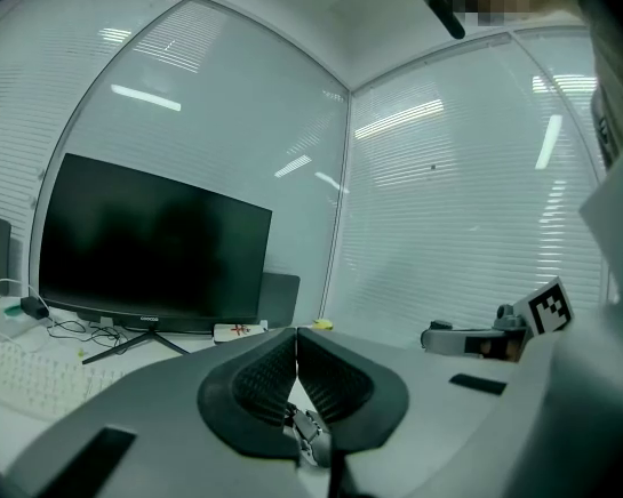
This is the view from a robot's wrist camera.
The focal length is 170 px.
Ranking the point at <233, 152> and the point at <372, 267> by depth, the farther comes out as the point at <372, 267>.
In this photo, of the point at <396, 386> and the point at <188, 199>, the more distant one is the point at <188, 199>.
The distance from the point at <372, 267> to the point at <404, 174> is 468 mm.
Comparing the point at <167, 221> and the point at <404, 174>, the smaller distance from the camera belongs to the point at <167, 221>.
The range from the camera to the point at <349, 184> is 977 mm.
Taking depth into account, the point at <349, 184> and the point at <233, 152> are 658 mm apart.
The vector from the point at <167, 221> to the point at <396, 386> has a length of 490 mm.
